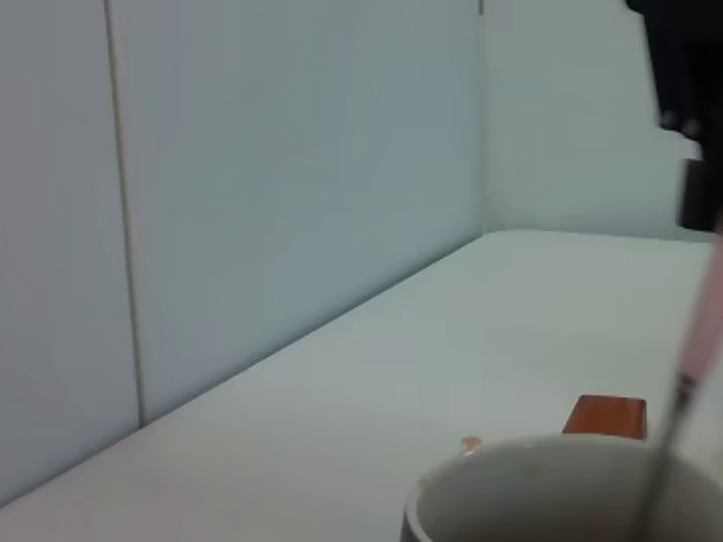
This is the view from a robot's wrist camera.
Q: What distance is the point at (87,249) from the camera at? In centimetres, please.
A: About 52.7 centimetres.
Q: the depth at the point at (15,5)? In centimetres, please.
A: About 47.4 centimetres.
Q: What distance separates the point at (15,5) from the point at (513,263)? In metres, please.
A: About 0.417 metres.
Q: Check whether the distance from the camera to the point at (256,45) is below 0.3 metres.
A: no
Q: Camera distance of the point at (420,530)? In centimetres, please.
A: Looks like 27.5 centimetres.
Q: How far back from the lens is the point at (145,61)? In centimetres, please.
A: 54.4 centimetres, roughly.
